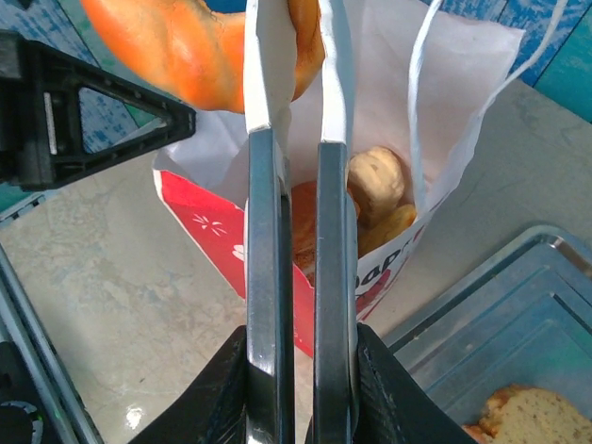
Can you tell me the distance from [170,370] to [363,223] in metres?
0.26

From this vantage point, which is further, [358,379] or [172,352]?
[172,352]

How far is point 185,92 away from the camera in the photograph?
14.5 cm

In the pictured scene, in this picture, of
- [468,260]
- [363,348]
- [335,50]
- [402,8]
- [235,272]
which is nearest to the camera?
[363,348]

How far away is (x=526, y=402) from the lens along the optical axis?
34.0cm

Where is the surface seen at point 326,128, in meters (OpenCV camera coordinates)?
(0.008, -0.023, 0.093)

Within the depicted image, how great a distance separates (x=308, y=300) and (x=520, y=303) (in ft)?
1.05

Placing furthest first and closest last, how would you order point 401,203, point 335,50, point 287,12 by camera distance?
1. point 401,203
2. point 287,12
3. point 335,50

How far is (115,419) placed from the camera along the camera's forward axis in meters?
0.38

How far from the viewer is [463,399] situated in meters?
0.37

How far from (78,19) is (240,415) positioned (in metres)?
0.52

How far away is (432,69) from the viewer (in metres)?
0.27

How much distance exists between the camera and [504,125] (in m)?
0.51

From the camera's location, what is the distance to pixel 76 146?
17.9 cm

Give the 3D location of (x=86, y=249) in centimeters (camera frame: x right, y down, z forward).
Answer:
(-26.5, 3.5, 46.6)

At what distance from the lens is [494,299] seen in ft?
1.33

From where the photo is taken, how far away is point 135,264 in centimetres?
45.3

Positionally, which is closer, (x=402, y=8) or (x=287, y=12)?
(x=287, y=12)

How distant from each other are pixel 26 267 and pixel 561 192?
67.8cm

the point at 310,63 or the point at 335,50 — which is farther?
the point at 310,63

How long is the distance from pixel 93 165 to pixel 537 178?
502 mm

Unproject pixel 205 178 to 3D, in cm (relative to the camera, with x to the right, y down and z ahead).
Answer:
(-5.6, -2.7, 22.9)

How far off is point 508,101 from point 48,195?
2.174 ft
